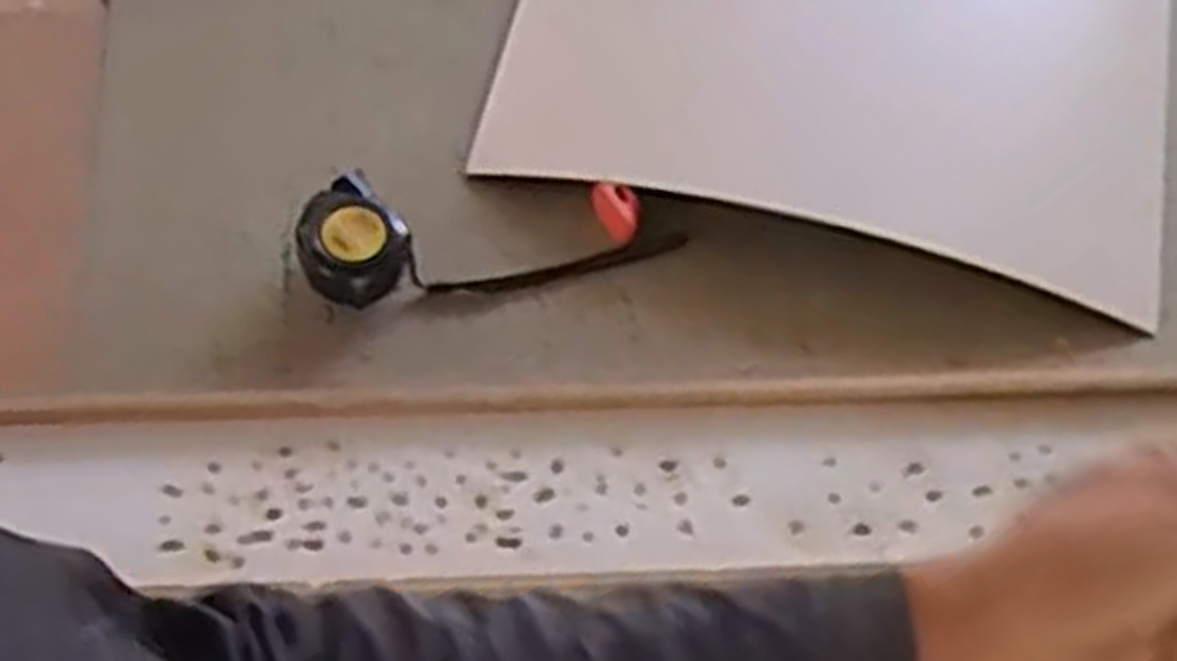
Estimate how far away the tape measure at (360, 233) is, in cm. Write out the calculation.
Edges: (308, 200), (393, 292)
Physical size ≈ 7.0 cm
Size in the image = √((393 - 308)² + (292 - 200)²) = 125 px
Focal length ≈ 1420 px
Depth = focal length · physical size / size in the image = 1420 · 7.0 / 125 = 79.5 cm
